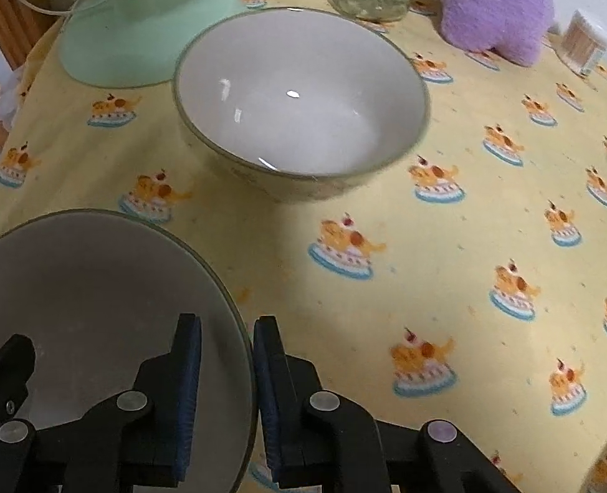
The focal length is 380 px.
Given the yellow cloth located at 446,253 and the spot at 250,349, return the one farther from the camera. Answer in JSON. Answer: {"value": "yellow cloth located at 446,253"}
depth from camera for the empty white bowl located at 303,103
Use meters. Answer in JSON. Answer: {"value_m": 0.216}
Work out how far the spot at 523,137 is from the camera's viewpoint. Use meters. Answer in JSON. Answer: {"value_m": 0.272}
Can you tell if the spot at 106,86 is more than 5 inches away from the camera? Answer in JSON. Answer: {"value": true}
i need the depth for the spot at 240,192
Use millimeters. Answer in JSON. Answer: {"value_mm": 217}
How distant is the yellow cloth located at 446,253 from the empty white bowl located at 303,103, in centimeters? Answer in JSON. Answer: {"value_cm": 12.2}
